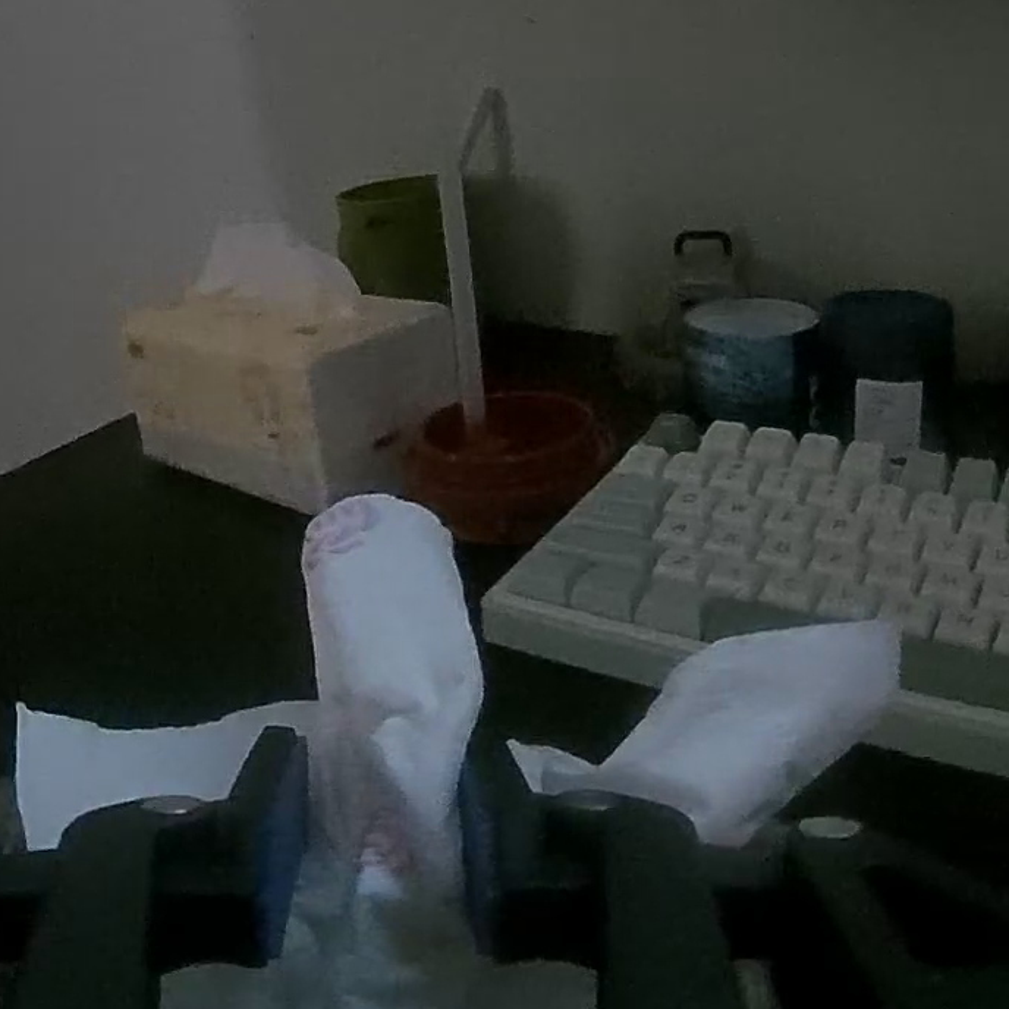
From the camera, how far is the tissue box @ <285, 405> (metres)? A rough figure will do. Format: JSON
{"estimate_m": 0.46}
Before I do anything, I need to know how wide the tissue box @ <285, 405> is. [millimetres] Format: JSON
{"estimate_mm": 88}
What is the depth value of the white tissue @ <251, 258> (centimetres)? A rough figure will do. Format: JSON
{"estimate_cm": 54}
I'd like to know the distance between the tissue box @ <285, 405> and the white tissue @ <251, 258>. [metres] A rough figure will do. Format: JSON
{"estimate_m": 0.11}
